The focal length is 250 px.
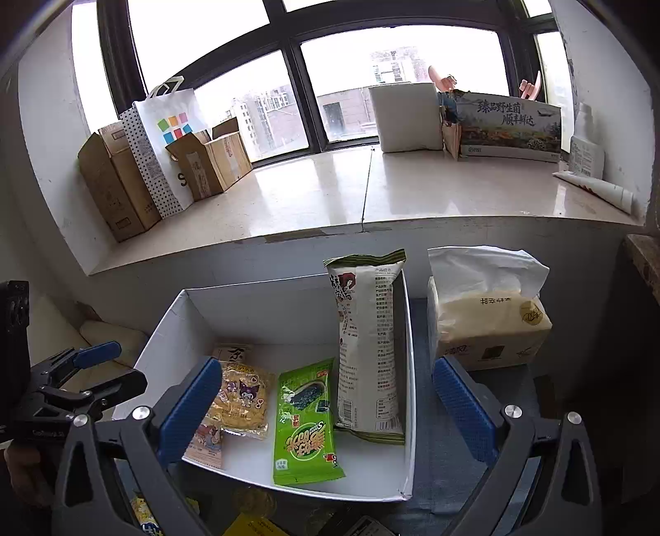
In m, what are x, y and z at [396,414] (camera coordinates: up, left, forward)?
(-0.122, -0.067, 0.211)

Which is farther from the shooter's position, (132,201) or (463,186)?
(132,201)

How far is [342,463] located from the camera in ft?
0.696

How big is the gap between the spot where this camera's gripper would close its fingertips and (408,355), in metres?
0.081

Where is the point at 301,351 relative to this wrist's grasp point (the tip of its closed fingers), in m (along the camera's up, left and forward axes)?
(-0.052, 0.033, 0.202)

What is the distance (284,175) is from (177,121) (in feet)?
1.493

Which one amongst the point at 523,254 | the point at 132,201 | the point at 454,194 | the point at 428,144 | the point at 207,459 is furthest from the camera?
the point at 132,201

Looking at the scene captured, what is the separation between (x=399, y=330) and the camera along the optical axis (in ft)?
0.692

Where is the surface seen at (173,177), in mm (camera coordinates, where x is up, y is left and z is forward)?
(326, 455, 614)

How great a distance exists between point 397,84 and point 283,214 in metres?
0.426

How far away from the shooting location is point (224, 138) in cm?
64.7

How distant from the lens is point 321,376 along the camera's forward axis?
279mm

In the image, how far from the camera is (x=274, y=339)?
1.114 feet

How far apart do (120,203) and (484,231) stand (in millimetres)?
926

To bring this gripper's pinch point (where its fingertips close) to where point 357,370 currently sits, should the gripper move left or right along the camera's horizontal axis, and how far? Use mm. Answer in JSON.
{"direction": "right", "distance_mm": 28}

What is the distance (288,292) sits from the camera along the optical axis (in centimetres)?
28.2

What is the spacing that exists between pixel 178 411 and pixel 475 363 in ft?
0.911

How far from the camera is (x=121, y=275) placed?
50.9 centimetres

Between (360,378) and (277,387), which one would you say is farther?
(277,387)

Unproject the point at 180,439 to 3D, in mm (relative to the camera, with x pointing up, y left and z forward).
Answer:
(-53, 50, 65)

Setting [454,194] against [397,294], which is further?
[454,194]

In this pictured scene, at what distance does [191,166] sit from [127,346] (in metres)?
0.625

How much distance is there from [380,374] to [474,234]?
0.213m

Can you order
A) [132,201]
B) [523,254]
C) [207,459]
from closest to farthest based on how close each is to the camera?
[523,254], [207,459], [132,201]

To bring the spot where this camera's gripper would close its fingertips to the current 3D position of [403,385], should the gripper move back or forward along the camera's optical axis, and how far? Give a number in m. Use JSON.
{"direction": "forward", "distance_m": 0.079}

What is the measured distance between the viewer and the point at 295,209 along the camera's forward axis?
15.76 inches

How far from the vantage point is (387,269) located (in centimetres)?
22.2
